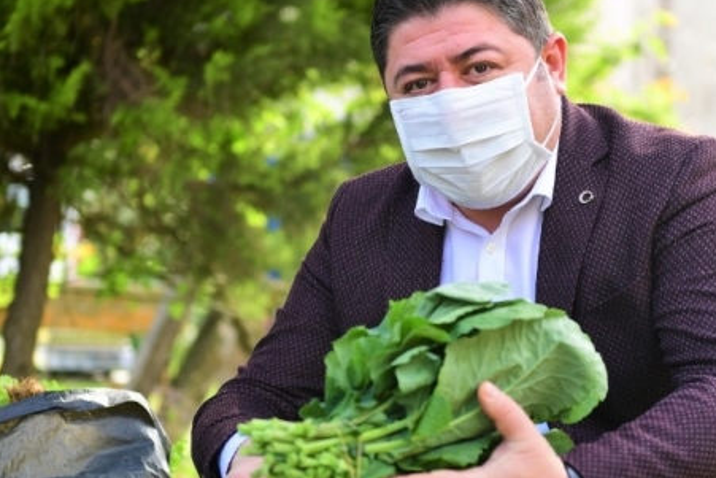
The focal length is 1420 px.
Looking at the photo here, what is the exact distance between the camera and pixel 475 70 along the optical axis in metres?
2.47

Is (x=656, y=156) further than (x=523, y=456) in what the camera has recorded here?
Yes

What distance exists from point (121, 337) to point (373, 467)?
6.95m

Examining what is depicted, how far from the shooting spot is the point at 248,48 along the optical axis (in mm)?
4417

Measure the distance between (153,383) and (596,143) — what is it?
413 centimetres

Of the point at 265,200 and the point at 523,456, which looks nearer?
the point at 523,456

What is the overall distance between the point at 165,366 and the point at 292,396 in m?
3.93

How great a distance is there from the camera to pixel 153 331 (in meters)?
6.56

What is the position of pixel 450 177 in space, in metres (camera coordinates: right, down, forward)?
(0.16, -0.11, 2.52)

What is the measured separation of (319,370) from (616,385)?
0.57m

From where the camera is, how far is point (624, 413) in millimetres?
2396

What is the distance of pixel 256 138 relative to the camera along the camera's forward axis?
5.04 m

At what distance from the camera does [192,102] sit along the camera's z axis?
14.6ft

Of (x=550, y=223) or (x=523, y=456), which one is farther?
(x=550, y=223)

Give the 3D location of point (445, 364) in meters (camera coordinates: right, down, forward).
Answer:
(0.11, 0.16, 1.85)

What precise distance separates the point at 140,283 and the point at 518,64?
9.88 feet

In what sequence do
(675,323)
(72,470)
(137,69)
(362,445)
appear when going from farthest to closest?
(137,69), (72,470), (675,323), (362,445)

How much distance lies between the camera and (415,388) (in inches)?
72.8

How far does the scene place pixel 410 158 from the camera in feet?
8.36

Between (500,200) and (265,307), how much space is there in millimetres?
3016

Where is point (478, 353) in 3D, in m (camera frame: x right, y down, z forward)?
(0.16, 0.15, 1.88)

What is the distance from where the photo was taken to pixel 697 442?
201 cm

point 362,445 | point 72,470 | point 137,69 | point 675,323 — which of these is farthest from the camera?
point 137,69
